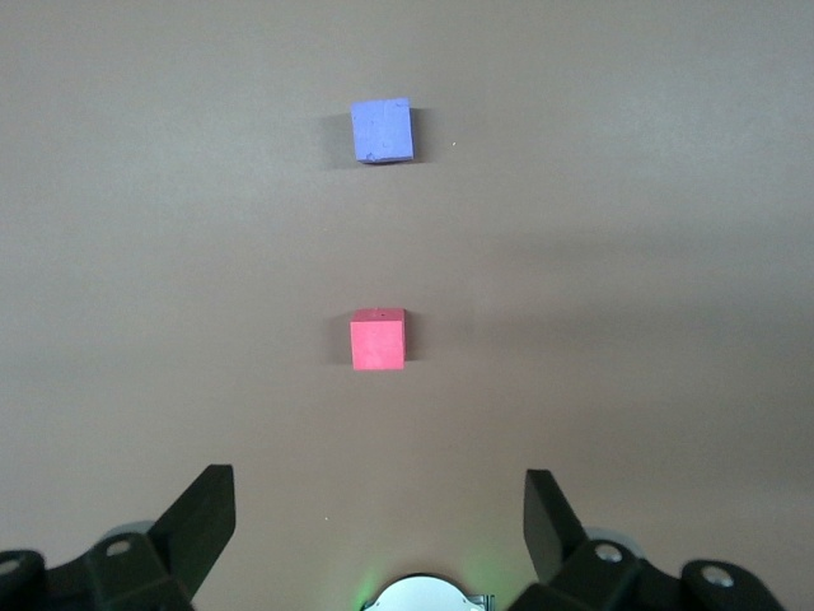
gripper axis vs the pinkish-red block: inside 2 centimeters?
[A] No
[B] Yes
A
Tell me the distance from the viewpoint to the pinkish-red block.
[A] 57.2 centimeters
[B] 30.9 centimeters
A
